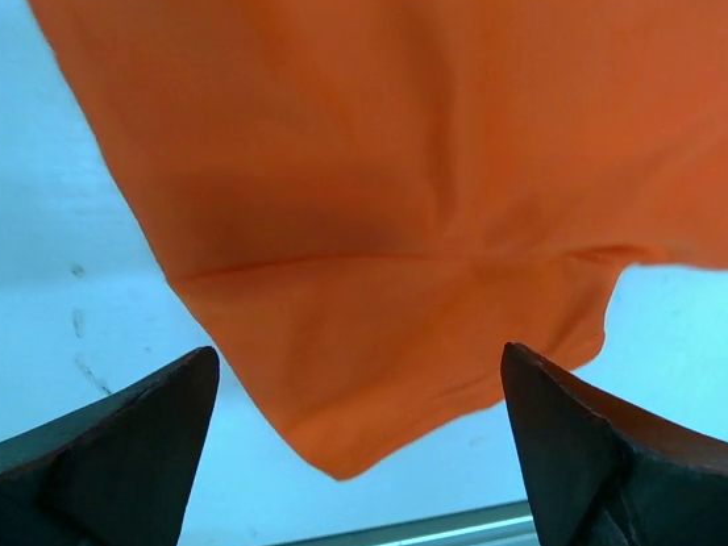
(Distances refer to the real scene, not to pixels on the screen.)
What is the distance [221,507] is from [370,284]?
0.139 m

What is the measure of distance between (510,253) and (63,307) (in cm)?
17.2

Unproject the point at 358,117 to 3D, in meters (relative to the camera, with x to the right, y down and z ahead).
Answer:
(-0.002, -0.053, 0.174)

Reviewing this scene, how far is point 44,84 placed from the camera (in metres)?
0.156

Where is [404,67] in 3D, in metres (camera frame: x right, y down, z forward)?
(0.014, -0.068, 0.169)

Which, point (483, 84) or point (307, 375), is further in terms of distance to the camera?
point (307, 375)

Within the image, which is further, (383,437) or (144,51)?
(383,437)

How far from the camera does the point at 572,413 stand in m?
0.094

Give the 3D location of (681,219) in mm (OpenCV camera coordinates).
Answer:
(139, -24, 217)

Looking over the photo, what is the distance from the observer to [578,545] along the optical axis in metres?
0.093

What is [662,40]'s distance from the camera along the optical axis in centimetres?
18.0

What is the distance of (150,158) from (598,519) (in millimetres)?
159

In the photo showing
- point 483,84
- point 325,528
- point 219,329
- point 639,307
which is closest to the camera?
point 483,84

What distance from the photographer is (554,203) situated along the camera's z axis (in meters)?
0.203

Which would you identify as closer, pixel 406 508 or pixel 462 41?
pixel 462 41

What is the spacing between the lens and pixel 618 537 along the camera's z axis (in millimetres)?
77

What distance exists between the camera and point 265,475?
0.248m

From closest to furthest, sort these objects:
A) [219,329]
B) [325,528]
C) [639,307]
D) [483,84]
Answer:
1. [483,84]
2. [219,329]
3. [639,307]
4. [325,528]

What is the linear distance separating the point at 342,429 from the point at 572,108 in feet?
0.547

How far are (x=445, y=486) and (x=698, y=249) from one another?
0.174m

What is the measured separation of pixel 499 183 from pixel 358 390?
0.107 meters

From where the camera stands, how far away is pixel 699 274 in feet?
0.778

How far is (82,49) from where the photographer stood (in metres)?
0.152
